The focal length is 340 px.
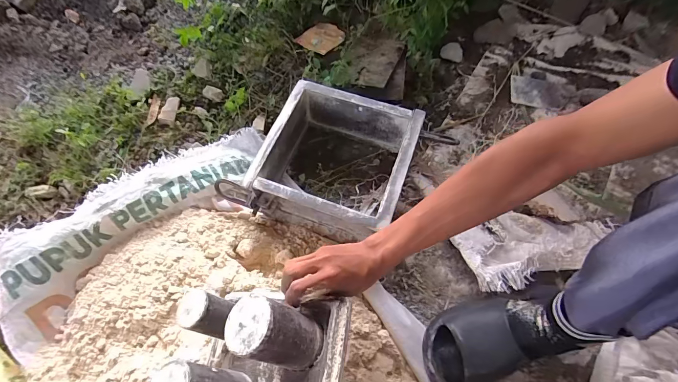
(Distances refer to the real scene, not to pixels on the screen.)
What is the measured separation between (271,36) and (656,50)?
885 mm

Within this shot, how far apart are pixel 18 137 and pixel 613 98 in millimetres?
954

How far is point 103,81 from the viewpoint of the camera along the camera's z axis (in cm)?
73.9

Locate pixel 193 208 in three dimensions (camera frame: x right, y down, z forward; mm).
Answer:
(-265, 31, 599)

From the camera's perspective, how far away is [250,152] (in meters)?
0.656

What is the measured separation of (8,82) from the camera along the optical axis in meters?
0.759

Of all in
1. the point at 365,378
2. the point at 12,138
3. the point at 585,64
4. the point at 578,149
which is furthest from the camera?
the point at 585,64

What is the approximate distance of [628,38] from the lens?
0.828 m

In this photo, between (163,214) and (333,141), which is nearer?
(163,214)

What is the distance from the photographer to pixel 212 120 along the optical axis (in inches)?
28.18

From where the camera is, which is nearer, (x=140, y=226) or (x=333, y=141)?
(x=140, y=226)

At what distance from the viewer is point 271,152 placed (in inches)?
22.44

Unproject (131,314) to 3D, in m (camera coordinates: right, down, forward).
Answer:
(-0.307, 0.181, 0.483)

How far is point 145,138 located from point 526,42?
904mm

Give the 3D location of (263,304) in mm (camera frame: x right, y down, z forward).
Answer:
(-76, 114, 333)

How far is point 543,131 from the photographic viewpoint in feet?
1.109

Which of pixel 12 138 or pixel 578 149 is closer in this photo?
pixel 578 149

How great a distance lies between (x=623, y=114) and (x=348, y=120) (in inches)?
16.76

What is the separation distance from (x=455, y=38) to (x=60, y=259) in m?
0.912

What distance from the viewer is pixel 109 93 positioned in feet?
2.310

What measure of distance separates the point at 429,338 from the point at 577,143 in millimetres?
336

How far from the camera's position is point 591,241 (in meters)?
0.588

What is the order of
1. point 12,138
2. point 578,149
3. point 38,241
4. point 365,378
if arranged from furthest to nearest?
point 12,138 → point 38,241 → point 365,378 → point 578,149
